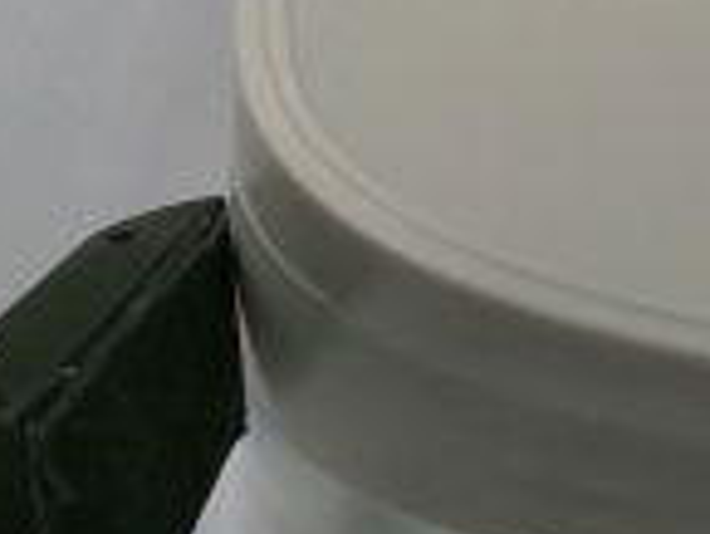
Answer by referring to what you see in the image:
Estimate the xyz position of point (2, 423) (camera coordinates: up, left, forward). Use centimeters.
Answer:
(-1.0, 2.1, 7.1)

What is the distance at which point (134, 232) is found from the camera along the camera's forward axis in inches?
3.86

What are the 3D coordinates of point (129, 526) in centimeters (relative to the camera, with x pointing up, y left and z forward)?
(-1.9, 1.6, 8.3)

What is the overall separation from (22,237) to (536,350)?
0.138 m

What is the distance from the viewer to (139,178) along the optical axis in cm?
20.4

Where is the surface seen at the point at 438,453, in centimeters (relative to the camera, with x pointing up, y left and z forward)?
(-1.5, -0.7, 8.4)

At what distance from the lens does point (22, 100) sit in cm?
21.1

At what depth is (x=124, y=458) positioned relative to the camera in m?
0.082

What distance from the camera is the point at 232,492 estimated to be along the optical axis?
17.6 cm

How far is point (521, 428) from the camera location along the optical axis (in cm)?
7.7

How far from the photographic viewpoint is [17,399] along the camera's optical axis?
0.240ft

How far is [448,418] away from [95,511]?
0.025m

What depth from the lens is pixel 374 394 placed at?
8.1 cm

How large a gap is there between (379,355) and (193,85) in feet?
0.489

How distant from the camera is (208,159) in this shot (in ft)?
0.683
